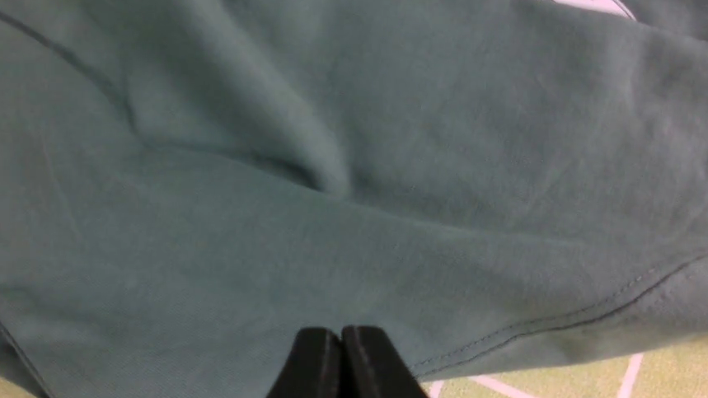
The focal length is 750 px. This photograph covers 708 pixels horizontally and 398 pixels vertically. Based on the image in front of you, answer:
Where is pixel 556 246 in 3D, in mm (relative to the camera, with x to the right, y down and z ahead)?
(61, 15, 231)

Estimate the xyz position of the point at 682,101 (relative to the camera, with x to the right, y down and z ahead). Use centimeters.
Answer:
(10.1, -3.0, 23.7)

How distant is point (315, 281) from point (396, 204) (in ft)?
0.118

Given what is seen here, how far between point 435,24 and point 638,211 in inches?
3.46

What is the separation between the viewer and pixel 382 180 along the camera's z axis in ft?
0.796

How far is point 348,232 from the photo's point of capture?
238 mm

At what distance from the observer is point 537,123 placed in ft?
0.791

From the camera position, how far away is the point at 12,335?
0.756 feet

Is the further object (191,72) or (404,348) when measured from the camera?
(191,72)

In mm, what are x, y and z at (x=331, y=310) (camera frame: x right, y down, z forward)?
(-7, 34, 231)

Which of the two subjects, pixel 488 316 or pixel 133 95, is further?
pixel 133 95

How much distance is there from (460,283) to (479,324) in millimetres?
13

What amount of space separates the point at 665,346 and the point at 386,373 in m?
0.151

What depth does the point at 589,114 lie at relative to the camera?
9.43 inches

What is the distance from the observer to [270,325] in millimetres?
230

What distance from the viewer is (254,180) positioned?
0.246 m

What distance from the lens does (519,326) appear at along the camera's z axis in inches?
8.86

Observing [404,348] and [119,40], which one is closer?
[404,348]

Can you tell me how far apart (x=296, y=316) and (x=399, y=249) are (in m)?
0.038

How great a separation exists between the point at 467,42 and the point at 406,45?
0.066 ft

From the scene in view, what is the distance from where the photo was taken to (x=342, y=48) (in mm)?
254
